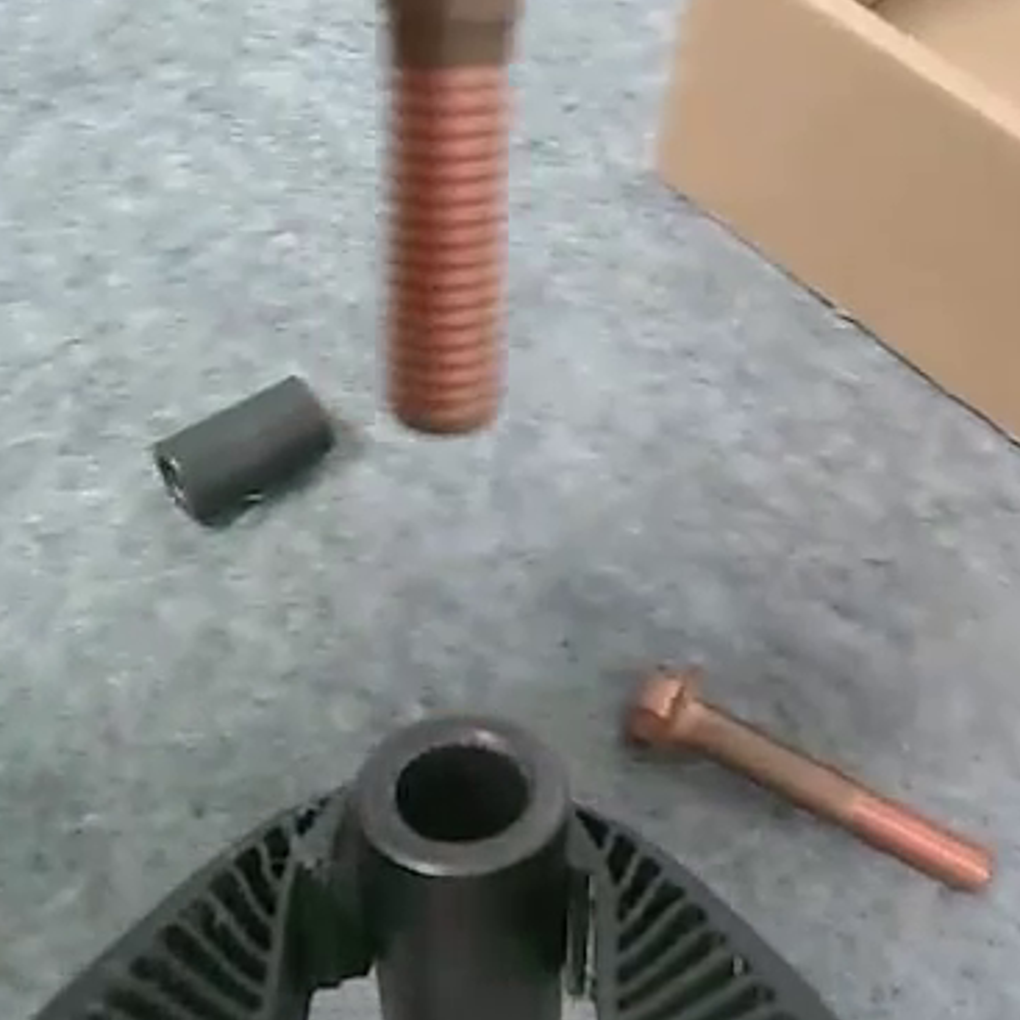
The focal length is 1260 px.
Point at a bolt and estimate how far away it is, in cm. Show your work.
Location: (665, 718)
Edge pixels: (636, 694), (989, 857)
Size in the image = sqrt((989 - 636)^2 + (857 - 694)^2) = 389 px
Real size: about 7.4 cm
Depth = focal length * real size / size in the image = 1260 * 7.4 / 389 = 24.0 cm
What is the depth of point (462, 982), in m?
0.122
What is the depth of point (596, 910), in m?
0.113
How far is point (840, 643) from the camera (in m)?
0.269
